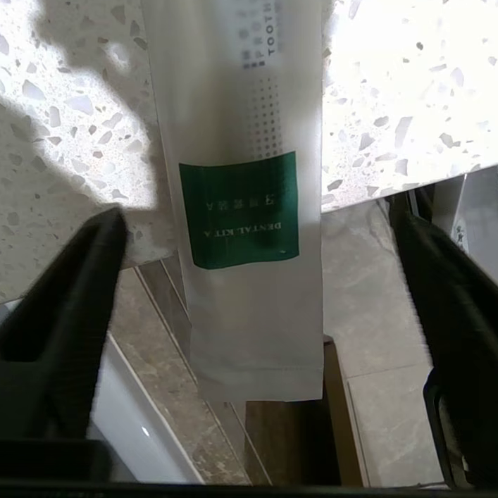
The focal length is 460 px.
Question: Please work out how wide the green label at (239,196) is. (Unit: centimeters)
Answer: About 2.7 cm.

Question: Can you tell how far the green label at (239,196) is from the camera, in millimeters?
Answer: About 109 mm.

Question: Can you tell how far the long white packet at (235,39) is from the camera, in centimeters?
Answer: About 9.7 cm.

